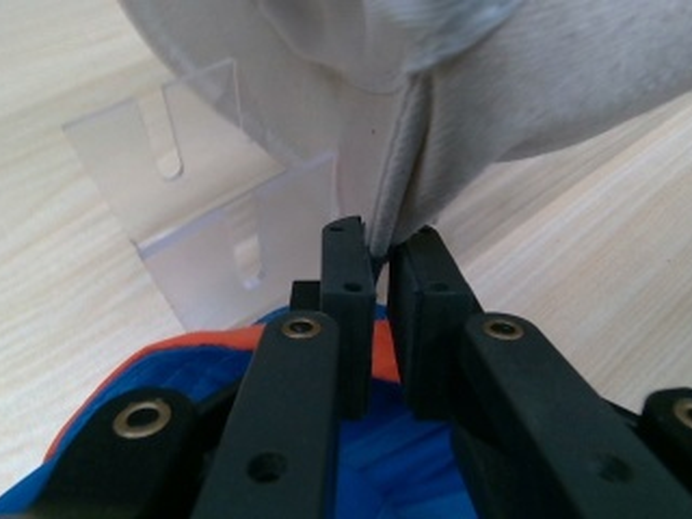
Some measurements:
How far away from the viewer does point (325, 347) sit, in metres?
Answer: 0.072 m.
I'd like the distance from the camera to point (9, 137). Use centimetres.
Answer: That's 25.1 cm.
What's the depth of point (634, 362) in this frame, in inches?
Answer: I'd estimate 7.1 in.
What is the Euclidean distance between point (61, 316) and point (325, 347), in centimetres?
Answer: approx 16.4 cm
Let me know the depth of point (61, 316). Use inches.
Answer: Somewhere near 7.5 in.
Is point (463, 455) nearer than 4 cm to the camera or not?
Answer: No
